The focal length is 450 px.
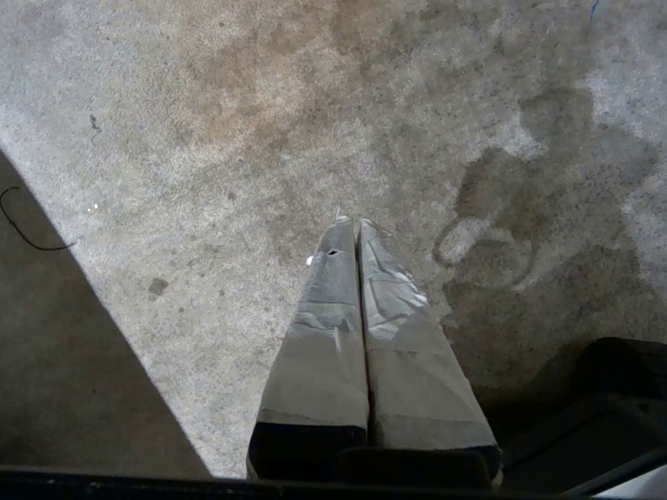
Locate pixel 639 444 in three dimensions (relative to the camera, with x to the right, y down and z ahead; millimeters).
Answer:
(198, 126, 298)

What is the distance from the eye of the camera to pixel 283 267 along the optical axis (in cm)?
50.2

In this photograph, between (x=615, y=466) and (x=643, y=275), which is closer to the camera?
(x=615, y=466)

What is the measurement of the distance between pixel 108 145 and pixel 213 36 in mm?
161

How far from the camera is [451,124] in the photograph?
1.559 feet

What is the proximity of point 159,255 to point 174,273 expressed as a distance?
0.026 m

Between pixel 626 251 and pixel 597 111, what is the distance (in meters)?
0.155

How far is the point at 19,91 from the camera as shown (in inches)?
18.15

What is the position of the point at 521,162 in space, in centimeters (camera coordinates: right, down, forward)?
(19.7, -9.3, 48.4)

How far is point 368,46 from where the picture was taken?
458 millimetres

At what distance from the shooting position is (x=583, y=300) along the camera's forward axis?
20.32 inches

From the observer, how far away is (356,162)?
0.481m

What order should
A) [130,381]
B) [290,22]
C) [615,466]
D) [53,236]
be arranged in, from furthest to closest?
[130,381]
[53,236]
[290,22]
[615,466]

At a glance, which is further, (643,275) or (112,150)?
(643,275)

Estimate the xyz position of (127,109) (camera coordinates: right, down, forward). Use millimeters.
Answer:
(-219, -149, 466)

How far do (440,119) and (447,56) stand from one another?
62 mm

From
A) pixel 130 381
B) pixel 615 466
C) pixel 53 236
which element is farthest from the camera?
pixel 130 381

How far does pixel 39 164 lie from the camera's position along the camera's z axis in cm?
47.6

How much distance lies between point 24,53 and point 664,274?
0.729 metres

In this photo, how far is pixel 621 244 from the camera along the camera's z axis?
0.504 m

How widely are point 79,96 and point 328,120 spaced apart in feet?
0.871

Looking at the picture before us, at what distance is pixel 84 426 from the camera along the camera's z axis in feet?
1.762
